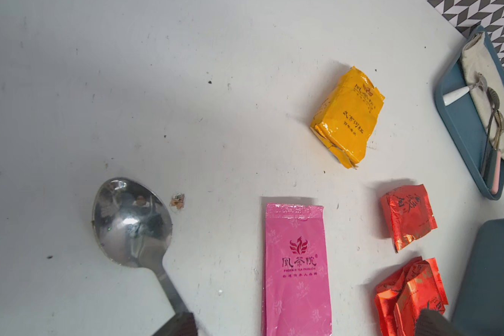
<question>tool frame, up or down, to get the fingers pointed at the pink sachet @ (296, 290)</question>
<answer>Down.</answer>
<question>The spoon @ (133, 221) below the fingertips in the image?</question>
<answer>No.</answer>
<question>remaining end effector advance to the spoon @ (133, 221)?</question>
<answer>5.6 centimeters.</answer>
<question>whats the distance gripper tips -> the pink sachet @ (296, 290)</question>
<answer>12.1 centimeters.</answer>
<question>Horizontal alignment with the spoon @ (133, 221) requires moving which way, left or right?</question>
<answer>Left.</answer>
